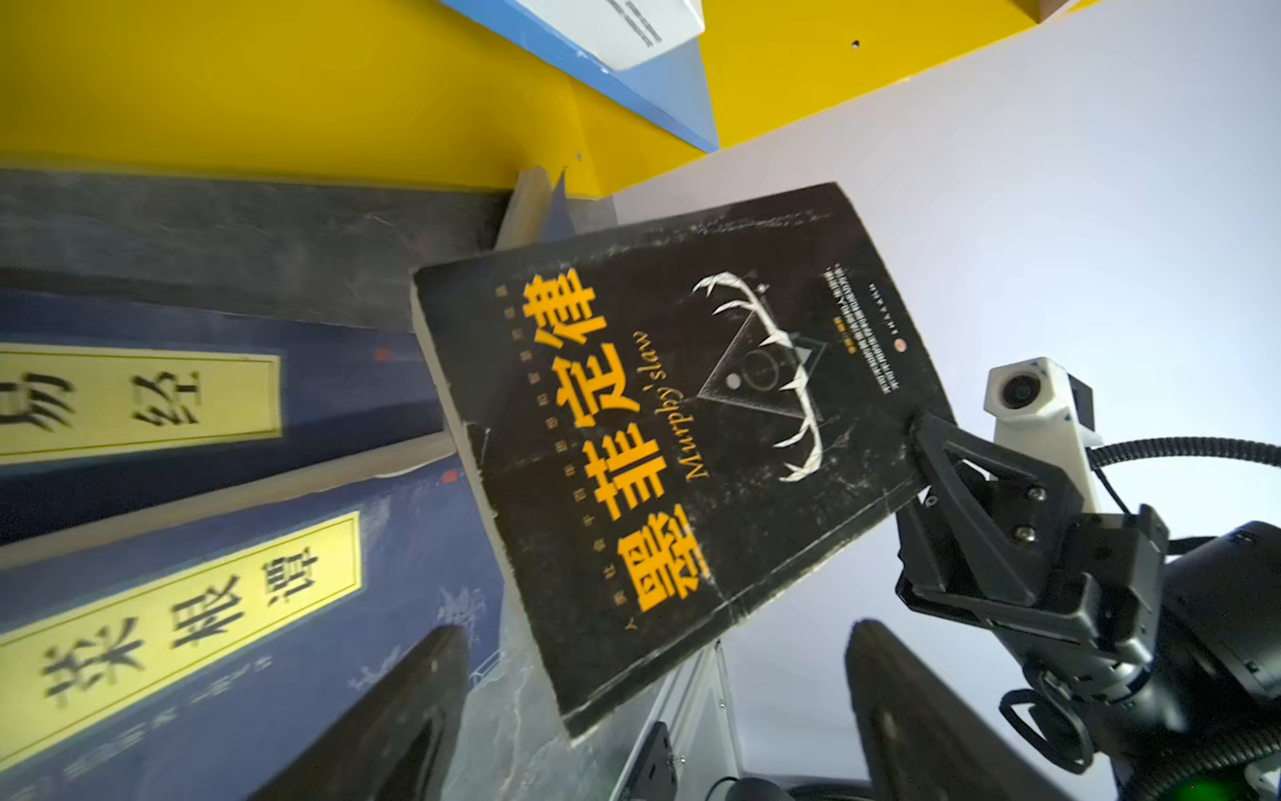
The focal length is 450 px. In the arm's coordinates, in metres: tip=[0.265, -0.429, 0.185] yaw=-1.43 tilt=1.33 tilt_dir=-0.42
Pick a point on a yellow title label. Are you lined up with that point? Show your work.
Yellow title label: pixel (140, 657)
Going straight down, the gripper lands at: (247, 657)
Error right in the picture ~ -0.027 m
Error up in the picture ~ 0.001 m
Picture right, in the arm's axes = (cos(yaw), sin(yaw)) = (cos(-1.43), sin(-1.43)) = (0.140, -0.990)
Picture up, in the arm's axes = (-sin(yaw), cos(yaw)) = (0.990, 0.140)
Move = error right * picture right + error up * picture up = -0.027 * (0.140, -0.990) + 0.001 * (0.990, 0.140) = (-0.003, 0.027) m
New position = tip + move = (0.265, -0.429) + (-0.003, 0.027) = (0.262, -0.402) m
Length of the move = sqrt((-0.003)**2 + 0.027**2) = 0.027 m
Lined up (within 0.02 m)? 0.027 >= 0.02, so no
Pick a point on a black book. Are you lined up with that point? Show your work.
Black book: pixel (687, 379)
Going straight down, the gripper lands at: (247, 657)
Error right in the picture ~ 0.045 m
Error up in the picture ~ 0.087 m
Picture right, in the arm's axes = (cos(yaw), sin(yaw)) = (cos(-1.43), sin(-1.43)) = (0.140, -0.990)
Picture up, in the arm's axes = (-sin(yaw), cos(yaw)) = (0.990, 0.140)
Move = error right * picture right + error up * picture up = 0.045 * (0.140, -0.990) + 0.087 * (0.990, 0.140) = (0.092, -0.032) m
New position = tip + move = (0.265, -0.429) + (0.092, -0.032) = (0.357, -0.461) m
Length of the move = sqrt(0.092**2 + (-0.032)**2) = 0.097 m
Lined up (within 0.02 m)? 0.097 >= 0.02, so no
